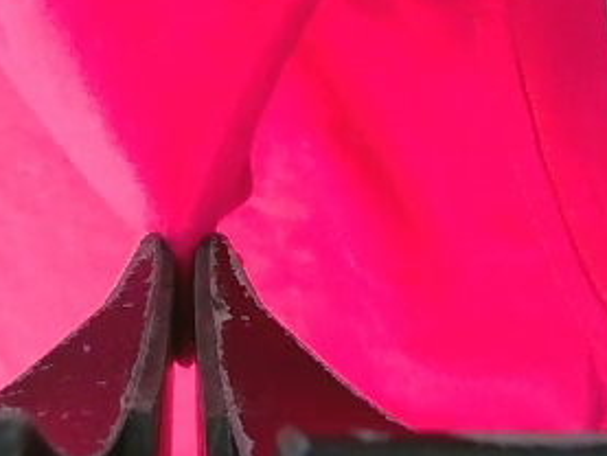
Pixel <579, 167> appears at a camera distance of 18.9 centimetres.
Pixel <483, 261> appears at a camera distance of 20.9 centimetres.
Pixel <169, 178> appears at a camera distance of 14.4 centimetres.
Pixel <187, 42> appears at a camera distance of 15.1 centimetres.
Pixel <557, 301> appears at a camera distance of 20.3 centimetres.
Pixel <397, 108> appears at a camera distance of 20.5 centimetres.
